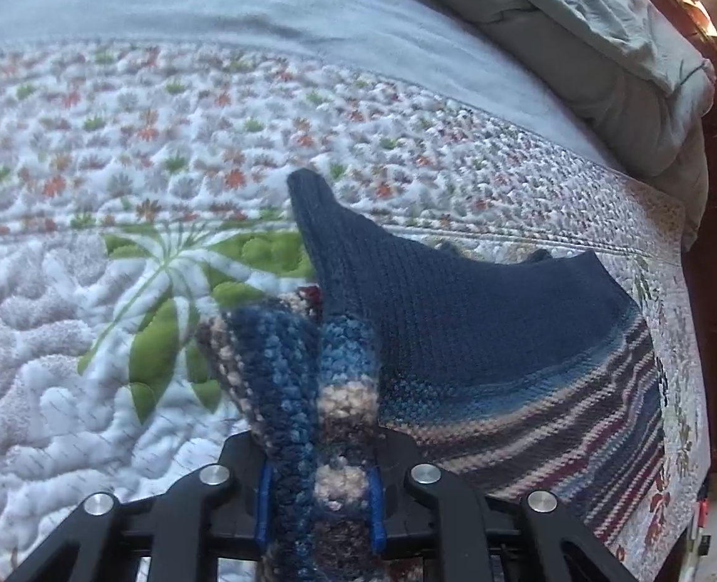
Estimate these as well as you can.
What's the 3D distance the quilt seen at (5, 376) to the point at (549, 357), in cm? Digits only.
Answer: 30.7
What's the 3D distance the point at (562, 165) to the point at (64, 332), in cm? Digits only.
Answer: 52.6
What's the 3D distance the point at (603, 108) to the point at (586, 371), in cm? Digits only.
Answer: 55.4
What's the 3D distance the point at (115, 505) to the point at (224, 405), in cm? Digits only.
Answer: 9.5
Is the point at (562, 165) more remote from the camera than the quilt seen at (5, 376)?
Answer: yes
